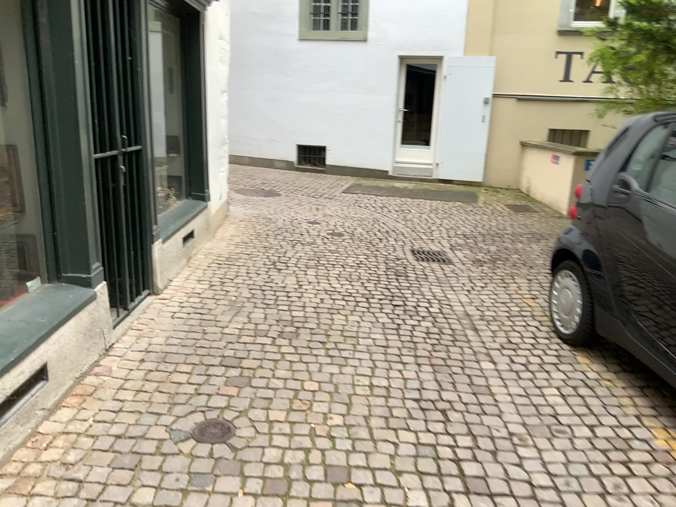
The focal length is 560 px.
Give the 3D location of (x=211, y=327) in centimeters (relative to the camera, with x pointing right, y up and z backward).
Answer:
(-80, -49, -373)

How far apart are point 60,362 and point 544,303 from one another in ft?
12.0

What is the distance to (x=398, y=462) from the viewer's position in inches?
97.0

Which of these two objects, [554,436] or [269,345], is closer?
[554,436]

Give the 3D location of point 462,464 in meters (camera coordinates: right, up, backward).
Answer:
(0.57, -0.93, -2.48)

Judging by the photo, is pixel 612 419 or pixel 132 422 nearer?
pixel 132 422

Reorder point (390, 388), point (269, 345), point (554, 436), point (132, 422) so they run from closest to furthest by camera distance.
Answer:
point (132, 422) → point (554, 436) → point (390, 388) → point (269, 345)

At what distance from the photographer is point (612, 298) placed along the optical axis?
3361 millimetres

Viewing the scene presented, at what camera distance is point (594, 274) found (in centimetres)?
352

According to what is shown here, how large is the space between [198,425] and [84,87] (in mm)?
1765

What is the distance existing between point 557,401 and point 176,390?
2040 mm

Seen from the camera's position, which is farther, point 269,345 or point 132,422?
point 269,345

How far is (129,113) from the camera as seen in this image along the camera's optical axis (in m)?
3.47

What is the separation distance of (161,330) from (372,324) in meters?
1.45

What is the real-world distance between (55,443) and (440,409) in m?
1.83

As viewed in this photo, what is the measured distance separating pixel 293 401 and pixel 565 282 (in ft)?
6.69

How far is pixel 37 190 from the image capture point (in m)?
2.80

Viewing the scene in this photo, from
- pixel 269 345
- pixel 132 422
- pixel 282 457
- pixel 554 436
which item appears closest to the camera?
pixel 282 457

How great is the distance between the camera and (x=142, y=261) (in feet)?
12.5

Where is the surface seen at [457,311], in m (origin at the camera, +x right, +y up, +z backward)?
(0.98, -0.46, -4.46)

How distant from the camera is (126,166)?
3.53m

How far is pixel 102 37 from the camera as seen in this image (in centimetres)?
306

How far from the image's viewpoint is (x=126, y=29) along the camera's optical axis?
323cm
